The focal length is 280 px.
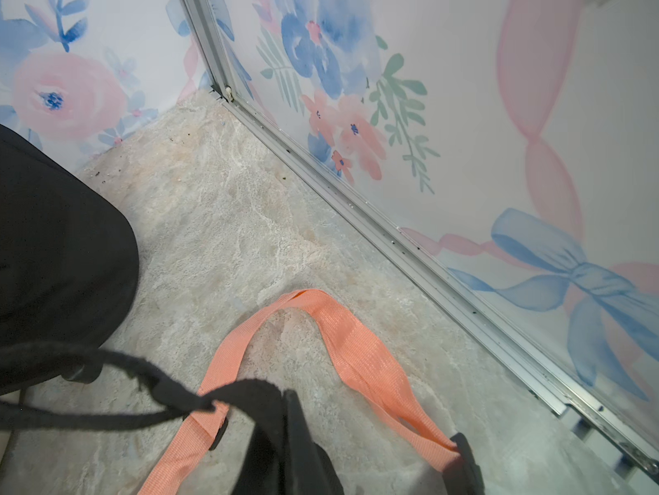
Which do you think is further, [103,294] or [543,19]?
[103,294]

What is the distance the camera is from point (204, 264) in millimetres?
329

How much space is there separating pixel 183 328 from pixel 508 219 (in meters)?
0.330

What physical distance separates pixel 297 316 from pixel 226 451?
0.435ft

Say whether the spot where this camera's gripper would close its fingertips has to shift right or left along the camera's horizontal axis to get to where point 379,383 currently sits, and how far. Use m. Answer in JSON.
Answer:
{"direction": "right", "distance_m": 0.057}

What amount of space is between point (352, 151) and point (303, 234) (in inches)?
4.54

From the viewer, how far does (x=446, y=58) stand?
0.204 m

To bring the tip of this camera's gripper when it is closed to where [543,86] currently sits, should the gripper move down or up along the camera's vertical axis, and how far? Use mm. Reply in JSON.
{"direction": "up", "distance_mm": 135}

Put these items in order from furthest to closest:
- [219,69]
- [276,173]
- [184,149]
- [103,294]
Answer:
[219,69] > [184,149] > [276,173] > [103,294]

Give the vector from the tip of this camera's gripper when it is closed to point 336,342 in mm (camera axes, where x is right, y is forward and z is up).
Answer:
(19, 186, -38)

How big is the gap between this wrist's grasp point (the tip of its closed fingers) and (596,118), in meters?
0.204

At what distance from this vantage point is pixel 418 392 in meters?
0.267

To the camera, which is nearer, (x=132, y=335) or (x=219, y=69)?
(x=132, y=335)

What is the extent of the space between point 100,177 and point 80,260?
0.205 meters

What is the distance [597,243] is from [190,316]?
354mm

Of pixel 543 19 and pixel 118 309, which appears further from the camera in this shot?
pixel 118 309

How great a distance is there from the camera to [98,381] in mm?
268

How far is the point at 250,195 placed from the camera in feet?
1.233

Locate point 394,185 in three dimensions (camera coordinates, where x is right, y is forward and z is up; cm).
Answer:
(7.1, 33.7, 6.7)

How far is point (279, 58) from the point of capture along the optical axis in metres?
0.356

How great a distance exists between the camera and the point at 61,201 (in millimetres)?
255

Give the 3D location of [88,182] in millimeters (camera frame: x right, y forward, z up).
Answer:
(-398, 399, 100)

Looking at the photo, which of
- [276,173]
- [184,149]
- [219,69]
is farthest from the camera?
[219,69]

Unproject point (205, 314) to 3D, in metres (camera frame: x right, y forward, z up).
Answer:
(-0.144, 0.300, -0.072)

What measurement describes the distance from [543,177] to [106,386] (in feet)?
1.404

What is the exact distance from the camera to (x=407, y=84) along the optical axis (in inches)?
9.46

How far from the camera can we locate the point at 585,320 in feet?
0.843
